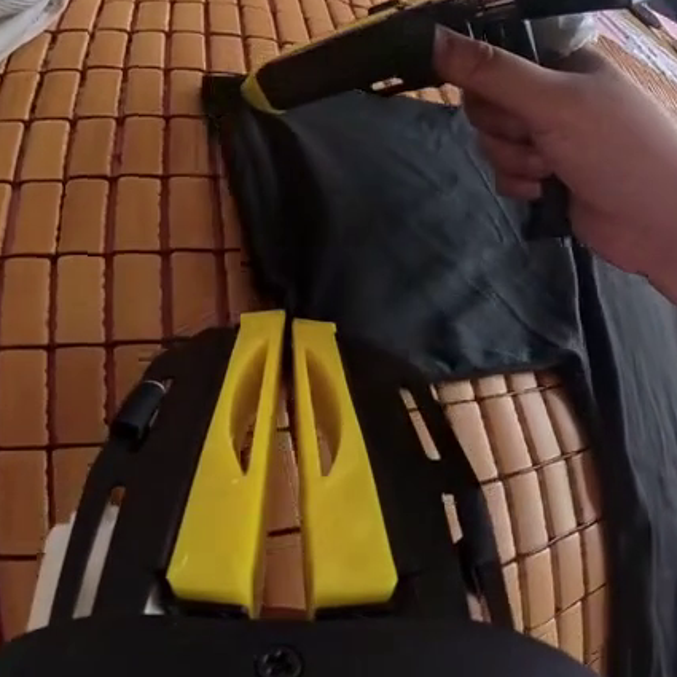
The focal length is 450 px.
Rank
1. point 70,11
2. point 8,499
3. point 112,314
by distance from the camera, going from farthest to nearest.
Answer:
point 70,11
point 112,314
point 8,499

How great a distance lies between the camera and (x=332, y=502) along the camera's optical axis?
0.075 m

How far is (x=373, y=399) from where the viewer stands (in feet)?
0.312

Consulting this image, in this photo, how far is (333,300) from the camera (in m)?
0.224

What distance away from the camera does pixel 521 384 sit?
0.260 m

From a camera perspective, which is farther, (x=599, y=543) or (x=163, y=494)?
(x=599, y=543)

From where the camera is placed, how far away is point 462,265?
266 millimetres

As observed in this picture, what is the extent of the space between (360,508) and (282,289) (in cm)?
15.3

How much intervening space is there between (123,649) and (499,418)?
0.232 m

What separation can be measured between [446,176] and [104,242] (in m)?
0.218

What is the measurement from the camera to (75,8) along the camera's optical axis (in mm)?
233

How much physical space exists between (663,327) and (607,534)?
0.657 feet

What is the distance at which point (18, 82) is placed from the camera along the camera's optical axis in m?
0.200

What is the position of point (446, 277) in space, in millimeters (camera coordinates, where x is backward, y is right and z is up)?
(-257, 63, 34)

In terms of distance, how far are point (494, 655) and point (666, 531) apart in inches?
12.93

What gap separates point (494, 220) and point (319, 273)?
0.142m

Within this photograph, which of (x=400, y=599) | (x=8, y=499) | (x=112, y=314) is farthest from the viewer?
(x=112, y=314)

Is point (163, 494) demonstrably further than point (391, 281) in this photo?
No

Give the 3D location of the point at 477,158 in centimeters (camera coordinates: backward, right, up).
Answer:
(-30.7, 10.4, 13.0)

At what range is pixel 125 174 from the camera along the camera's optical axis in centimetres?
20.9

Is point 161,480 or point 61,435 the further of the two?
point 61,435

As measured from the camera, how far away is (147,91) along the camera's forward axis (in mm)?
231

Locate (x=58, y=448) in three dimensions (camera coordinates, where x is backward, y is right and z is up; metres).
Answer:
(-0.159, -0.113, -0.046)
